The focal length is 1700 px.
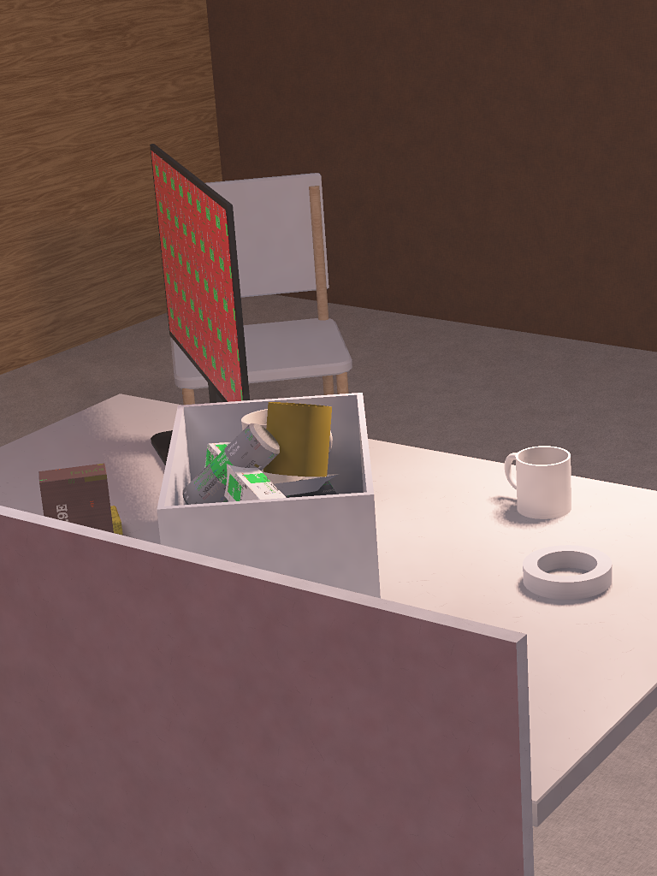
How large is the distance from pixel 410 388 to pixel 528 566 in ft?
10.619

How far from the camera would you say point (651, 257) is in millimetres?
5453

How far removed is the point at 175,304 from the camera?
2.772 m

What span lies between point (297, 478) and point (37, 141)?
12.249ft

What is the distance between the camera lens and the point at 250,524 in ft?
6.682

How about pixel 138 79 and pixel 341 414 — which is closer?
pixel 341 414

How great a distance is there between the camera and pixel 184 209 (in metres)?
2.573

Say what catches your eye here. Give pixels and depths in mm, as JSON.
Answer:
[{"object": "mug", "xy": [541, 482], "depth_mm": 2329}, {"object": "can", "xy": [237, 454], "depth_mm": 2148}]

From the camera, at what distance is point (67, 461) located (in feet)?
8.829

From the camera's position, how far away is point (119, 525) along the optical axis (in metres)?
2.357

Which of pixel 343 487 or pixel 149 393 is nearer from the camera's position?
pixel 343 487

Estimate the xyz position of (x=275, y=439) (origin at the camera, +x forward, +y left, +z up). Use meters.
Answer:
(2.188, 0.068, -0.002)

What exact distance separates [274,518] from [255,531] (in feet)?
0.092

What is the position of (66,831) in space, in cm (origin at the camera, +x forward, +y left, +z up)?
(208.5, 32.2, -48.4)

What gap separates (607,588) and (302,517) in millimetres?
404

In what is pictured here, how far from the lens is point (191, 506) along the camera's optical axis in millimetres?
2028

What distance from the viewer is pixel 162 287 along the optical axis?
20.857 ft
